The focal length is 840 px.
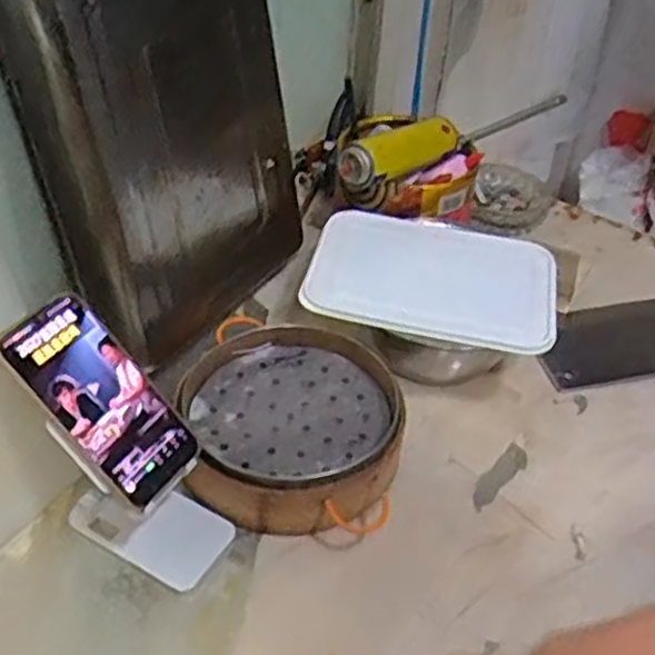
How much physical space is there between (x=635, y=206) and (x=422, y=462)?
1370 mm

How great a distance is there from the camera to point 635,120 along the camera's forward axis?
1.788 meters

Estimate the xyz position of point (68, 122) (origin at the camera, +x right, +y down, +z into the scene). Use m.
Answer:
(-0.177, -0.140, 0.577)

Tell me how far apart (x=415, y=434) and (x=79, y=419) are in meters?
0.280

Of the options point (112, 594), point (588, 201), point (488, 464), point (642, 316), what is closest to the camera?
point (112, 594)

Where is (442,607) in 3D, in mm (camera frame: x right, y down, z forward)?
(81, 196, 589)

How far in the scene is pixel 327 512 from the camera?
1.974 feet

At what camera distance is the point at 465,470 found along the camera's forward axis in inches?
26.84

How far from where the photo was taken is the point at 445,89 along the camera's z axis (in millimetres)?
1160

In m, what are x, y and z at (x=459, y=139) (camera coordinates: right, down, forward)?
(0.131, -0.186, 0.821)

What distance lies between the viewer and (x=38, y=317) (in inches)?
21.91

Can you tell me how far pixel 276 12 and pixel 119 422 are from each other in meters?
0.605

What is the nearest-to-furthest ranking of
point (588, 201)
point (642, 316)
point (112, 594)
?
point (112, 594)
point (642, 316)
point (588, 201)

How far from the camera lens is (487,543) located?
0.629m

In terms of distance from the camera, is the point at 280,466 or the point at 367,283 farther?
the point at 367,283

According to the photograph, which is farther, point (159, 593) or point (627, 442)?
point (627, 442)

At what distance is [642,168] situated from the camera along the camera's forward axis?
5.942 ft

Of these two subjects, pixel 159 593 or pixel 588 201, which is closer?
pixel 159 593

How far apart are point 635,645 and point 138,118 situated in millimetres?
464

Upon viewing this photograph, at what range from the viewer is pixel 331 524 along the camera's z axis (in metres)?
0.603

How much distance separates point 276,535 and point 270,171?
0.323 meters

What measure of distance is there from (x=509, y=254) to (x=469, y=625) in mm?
329

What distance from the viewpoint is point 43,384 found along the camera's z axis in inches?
21.46
